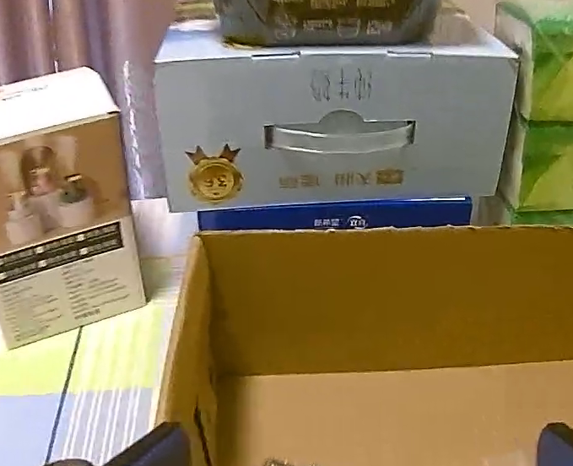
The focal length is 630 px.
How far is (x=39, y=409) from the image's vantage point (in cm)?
43.7

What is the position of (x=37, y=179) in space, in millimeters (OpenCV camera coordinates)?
(-182, -41, 433)

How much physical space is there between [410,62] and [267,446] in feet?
0.946

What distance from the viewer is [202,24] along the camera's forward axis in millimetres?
507

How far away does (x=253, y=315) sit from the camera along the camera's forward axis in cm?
42.8

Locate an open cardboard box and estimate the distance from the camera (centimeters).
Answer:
(413,296), 42.0 centimeters

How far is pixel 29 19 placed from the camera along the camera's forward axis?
126.3 cm

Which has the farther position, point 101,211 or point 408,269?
point 101,211

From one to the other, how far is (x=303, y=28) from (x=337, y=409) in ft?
0.893

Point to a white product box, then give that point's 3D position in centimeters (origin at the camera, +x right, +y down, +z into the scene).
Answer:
[50, 205], at (-17.7, -2.2, 44.8)

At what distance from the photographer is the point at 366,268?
0.406 m

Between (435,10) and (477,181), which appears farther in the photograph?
(477,181)

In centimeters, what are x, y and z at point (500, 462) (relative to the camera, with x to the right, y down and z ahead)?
(14.2, 15.4, 38.7)

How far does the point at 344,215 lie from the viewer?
1.656 ft

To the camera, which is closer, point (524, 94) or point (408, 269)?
point (408, 269)

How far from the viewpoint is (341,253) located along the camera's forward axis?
1.313 feet

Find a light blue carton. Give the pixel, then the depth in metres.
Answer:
[336,120], 0.460 metres

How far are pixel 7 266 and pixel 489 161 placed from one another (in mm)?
388

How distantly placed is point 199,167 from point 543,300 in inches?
10.69

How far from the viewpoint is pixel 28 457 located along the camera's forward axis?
40.0 centimetres
